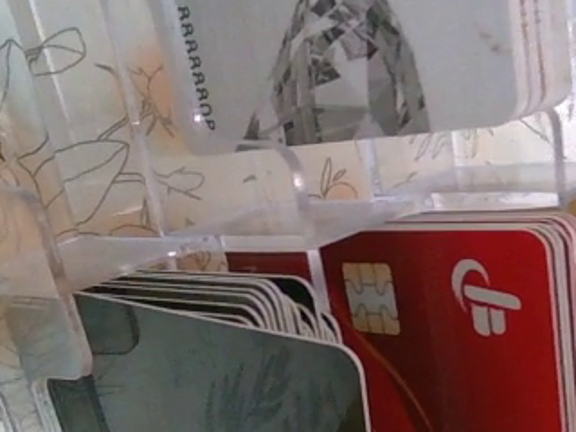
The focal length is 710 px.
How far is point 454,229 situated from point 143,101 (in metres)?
0.07

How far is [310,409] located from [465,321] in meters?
0.03

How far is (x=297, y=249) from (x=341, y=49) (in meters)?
0.03

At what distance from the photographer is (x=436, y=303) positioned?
94 mm

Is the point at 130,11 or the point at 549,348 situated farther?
the point at 130,11

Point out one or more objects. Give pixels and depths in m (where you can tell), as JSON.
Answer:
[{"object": "dark grey credit card", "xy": [227, 429], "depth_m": 0.091}, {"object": "clear plastic box", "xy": [4, 193]}]

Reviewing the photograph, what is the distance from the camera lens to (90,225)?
0.419ft

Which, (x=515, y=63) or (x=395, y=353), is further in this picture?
(x=395, y=353)

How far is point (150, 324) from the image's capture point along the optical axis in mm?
94

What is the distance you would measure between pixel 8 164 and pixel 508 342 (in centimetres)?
8.4

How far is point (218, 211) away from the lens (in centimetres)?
14.4

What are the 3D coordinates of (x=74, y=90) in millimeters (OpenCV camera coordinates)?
(-36, -21, 126)

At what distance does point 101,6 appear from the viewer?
12.8cm

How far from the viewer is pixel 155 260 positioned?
0.12 metres

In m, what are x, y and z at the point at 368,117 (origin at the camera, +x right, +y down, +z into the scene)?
(0.010, -0.012, 0.089)

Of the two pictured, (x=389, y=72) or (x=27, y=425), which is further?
(x=27, y=425)

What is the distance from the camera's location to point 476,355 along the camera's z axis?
0.301 ft

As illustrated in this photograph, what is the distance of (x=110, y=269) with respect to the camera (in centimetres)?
11.4
